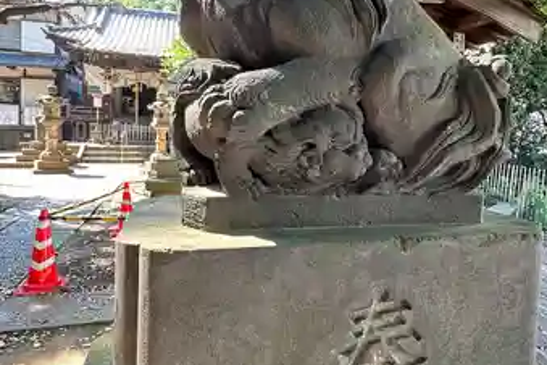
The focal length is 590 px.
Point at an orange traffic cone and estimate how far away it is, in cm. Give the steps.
Position in the image: (42, 262)
Opposite edges: (39, 293), (47, 210)
Size in the image = sqrt((47 - 39)^2 + (293 - 210)^2) = 83 px
True size ≈ 61.2 cm
Depth = focal length * true size / size in the image = 590 * 61.2 / 83 = 435.0 cm
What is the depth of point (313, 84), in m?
1.672
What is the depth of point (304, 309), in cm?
163.9
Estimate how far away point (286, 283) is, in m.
1.619
